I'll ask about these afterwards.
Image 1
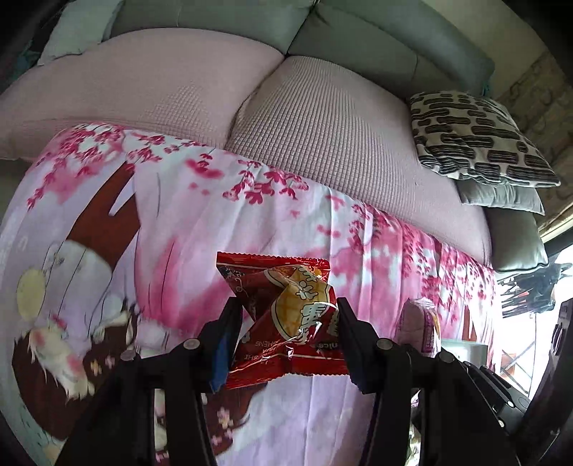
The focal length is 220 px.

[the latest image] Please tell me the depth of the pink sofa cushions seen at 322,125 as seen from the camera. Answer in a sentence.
The camera is separated from the pink sofa cushions seen at 322,125 by 0.319 m.
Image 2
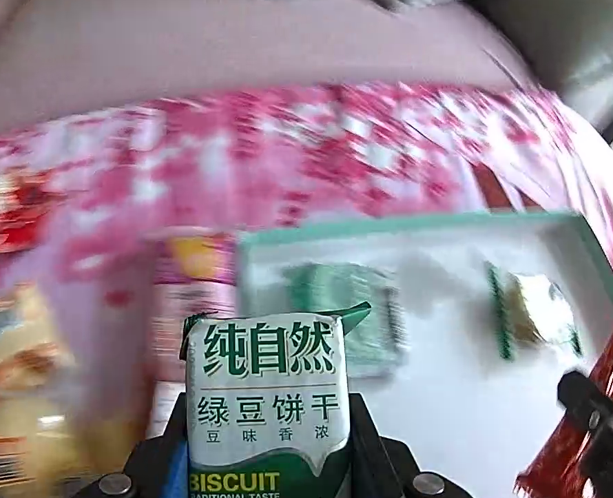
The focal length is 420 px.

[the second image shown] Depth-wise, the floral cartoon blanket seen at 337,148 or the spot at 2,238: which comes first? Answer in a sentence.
Between the spot at 2,238 and the floral cartoon blanket seen at 337,148, the nearer to the camera turns out to be the spot at 2,238.
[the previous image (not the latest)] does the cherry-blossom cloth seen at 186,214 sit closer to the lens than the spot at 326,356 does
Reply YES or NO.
NO
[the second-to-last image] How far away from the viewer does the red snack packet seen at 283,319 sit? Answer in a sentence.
The estimated depth of the red snack packet seen at 283,319 from the camera is 0.087 m.
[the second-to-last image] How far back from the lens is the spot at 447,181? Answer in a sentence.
The spot at 447,181 lies at roughly 0.383 m from the camera.
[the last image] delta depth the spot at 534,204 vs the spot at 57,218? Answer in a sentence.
The range offset of the spot at 534,204 beyond the spot at 57,218 is 0.092 m.
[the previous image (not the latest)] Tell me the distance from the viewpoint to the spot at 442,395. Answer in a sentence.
Seen from the camera, the spot at 442,395 lies at a depth of 0.041 m.
